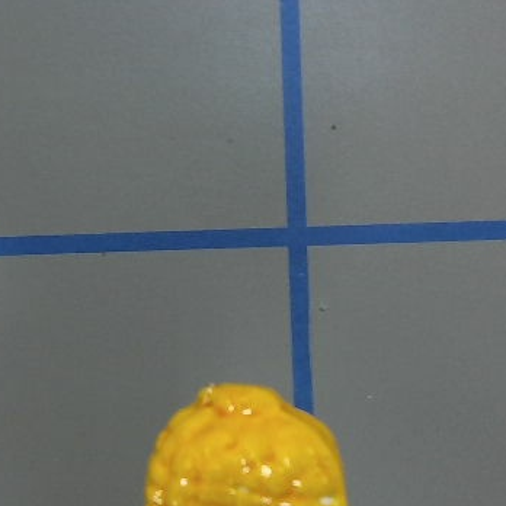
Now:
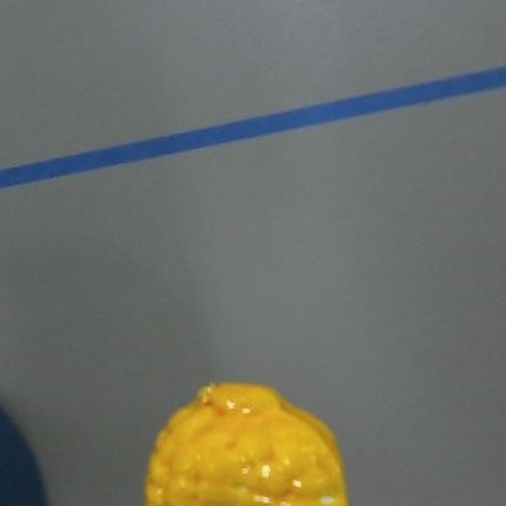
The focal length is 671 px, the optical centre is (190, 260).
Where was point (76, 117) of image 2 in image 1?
out of view
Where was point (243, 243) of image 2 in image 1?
out of view
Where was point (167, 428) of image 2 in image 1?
moved
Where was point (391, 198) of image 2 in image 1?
[54, 338]
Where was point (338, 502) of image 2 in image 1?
moved
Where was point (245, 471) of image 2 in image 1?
moved
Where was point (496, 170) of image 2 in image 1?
[154, 328]
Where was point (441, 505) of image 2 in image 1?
out of view
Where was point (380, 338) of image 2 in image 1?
[22, 471]
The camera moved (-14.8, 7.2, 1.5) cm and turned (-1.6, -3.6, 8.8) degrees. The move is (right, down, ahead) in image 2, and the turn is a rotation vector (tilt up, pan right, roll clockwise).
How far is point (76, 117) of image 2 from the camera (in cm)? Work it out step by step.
Match in image 1: out of view, so can't triangulate
Depth ≈ 36.5 cm
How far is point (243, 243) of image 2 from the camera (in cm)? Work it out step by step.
Match in image 1: out of view, so can't triangulate
Depth ≈ 35.5 cm
